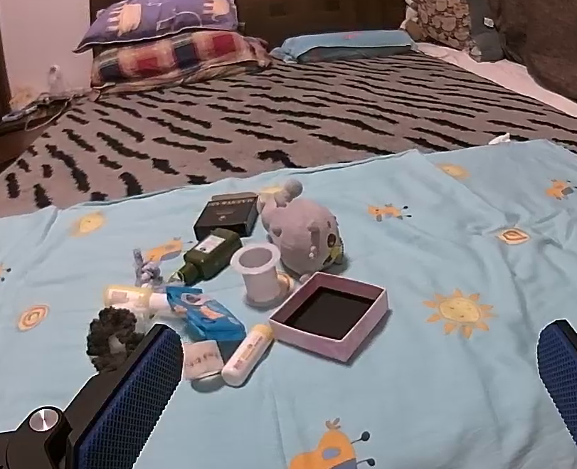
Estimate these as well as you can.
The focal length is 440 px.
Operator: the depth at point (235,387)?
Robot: 342 mm
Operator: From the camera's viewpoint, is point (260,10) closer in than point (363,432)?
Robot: no
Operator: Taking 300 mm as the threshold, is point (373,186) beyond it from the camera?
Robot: yes
